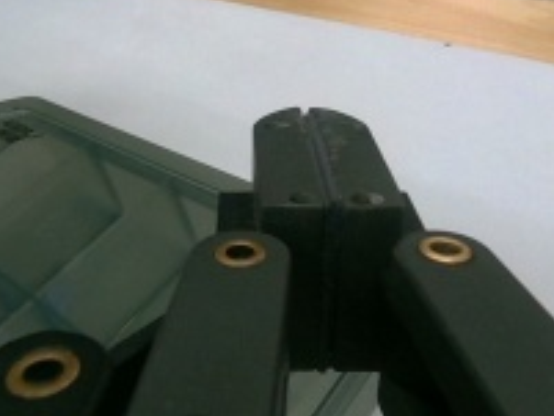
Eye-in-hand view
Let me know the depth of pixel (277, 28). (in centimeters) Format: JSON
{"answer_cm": 37.4}
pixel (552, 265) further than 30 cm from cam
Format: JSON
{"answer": false}
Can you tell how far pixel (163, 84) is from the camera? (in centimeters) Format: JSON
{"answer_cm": 35.0}
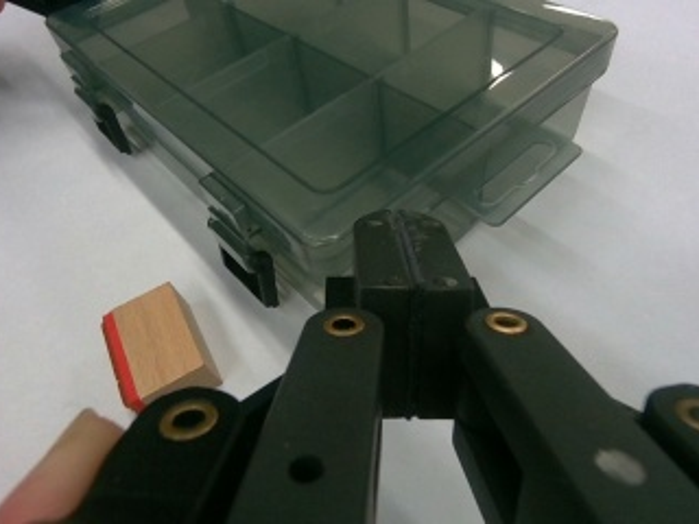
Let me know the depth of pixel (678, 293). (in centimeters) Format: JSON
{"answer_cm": 14.7}
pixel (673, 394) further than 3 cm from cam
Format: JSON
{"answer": true}
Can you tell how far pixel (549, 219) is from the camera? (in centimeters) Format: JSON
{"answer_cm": 17.1}
